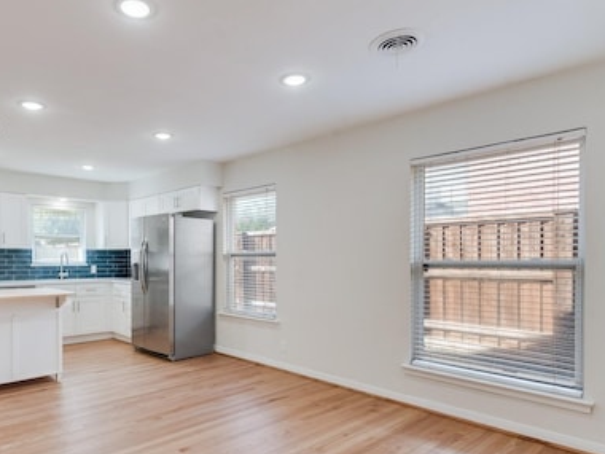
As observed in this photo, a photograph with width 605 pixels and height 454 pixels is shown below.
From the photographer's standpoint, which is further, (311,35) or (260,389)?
(260,389)

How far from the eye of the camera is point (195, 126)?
386cm

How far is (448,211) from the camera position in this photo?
370 cm

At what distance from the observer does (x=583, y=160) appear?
3.13 m

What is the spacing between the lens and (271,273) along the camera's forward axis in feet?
16.4

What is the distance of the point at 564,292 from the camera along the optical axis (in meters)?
3.17

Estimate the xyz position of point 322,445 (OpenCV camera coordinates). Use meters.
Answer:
(0.12, 1.44, 2.83)

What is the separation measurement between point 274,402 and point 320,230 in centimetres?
172

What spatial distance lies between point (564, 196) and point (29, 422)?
4.07 metres

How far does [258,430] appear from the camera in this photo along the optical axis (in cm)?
298

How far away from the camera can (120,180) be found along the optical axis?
251 inches

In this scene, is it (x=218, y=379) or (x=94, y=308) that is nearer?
(x=218, y=379)

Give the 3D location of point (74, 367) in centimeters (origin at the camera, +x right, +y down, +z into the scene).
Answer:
(-257, 158, 438)

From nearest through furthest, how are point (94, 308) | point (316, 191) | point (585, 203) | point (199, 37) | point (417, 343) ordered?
point (199, 37), point (585, 203), point (417, 343), point (316, 191), point (94, 308)

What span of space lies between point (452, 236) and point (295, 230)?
5.29 ft

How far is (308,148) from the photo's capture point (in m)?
4.59

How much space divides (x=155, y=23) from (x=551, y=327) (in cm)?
313

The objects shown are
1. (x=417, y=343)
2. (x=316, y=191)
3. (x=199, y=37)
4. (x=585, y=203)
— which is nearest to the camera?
(x=199, y=37)

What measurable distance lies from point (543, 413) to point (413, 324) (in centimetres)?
102

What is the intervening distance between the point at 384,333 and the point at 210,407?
1622 millimetres

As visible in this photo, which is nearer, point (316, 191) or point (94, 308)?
point (316, 191)

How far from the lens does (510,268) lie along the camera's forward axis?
335 centimetres

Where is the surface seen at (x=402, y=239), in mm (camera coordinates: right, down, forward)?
(798, 120, 3831)
